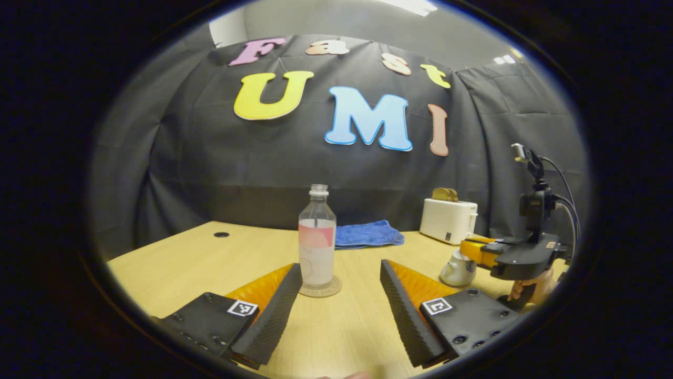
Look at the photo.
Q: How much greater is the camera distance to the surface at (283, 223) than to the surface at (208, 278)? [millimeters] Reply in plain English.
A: About 407 millimetres further away.
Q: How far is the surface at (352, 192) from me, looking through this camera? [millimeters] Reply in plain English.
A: About 637 millimetres from the camera.
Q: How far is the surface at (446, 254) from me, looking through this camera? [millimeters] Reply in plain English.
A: Looks like 399 millimetres.
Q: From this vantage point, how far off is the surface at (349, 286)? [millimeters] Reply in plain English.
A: Somewhere near 275 millimetres.
